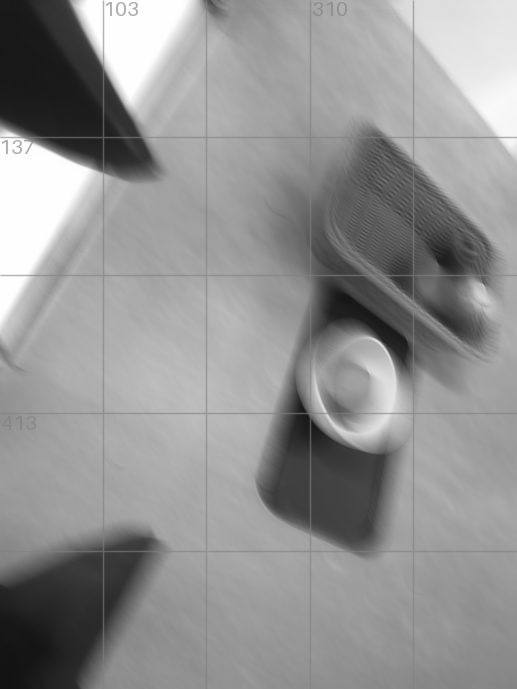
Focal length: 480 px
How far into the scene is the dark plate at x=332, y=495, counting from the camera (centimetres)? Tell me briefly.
The depth of the dark plate at x=332, y=495 is 51.5 cm.
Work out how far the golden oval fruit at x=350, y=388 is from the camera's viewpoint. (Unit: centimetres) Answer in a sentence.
From the viewpoint of this photo, the golden oval fruit at x=350, y=388 is 49.3 cm away.
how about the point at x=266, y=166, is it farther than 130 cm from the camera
No.
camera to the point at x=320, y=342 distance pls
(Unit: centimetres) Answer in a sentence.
From the viewpoint of this photo, the point at x=320, y=342 is 54.5 cm away.
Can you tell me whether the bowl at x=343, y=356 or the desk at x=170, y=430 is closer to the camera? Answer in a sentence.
Depth-wise, of the bowl at x=343, y=356 and the desk at x=170, y=430, the nearer is the desk.
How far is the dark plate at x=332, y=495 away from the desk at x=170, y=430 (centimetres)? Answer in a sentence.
The dark plate at x=332, y=495 and the desk at x=170, y=430 sit about 19.7 cm from each other.
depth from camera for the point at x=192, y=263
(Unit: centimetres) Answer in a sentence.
From where the picture was taken, the point at x=192, y=263 is about 47.1 cm away.
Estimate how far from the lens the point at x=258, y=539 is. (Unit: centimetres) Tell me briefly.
The scene depth at the point at x=258, y=539 is 45.9 cm.
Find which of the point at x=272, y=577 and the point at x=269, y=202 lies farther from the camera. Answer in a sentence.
Seen from the camera, of the point at x=272, y=577 and the point at x=269, y=202 the further one is the point at x=269, y=202.
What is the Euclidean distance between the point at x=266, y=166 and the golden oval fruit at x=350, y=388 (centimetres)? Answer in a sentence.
The distance separating the point at x=266, y=166 and the golden oval fruit at x=350, y=388 is roughly 26.8 cm.
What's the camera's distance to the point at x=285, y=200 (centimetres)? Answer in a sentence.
The distance from the camera to the point at x=285, y=200 is 55.8 cm.
